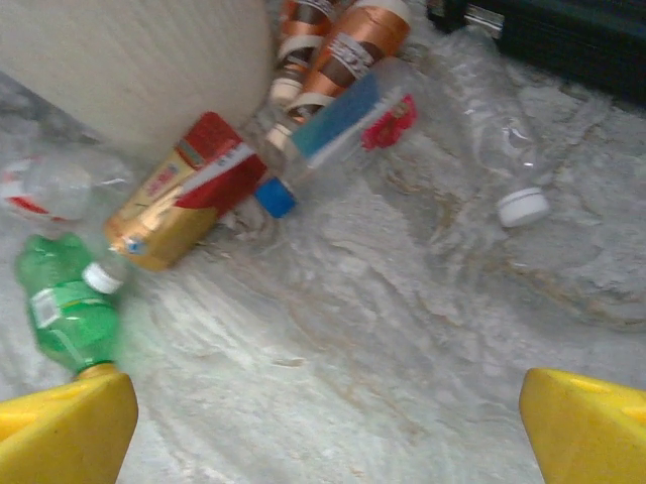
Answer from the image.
the green bottle distance from lens	321 mm
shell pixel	shell not found
